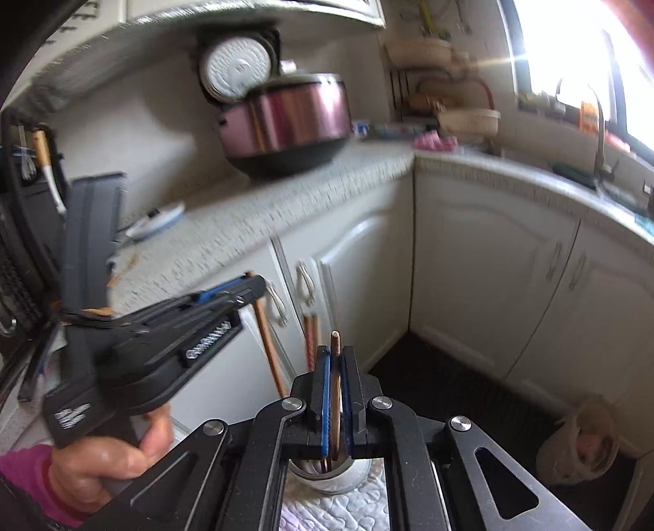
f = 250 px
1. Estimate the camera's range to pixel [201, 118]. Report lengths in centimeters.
55.2 centimeters
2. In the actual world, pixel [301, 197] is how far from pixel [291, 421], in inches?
14.3 inches
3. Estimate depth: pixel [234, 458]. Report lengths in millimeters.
60 millimeters
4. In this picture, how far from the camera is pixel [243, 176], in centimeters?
63.9 centimeters
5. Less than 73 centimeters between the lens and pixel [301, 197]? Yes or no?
Yes
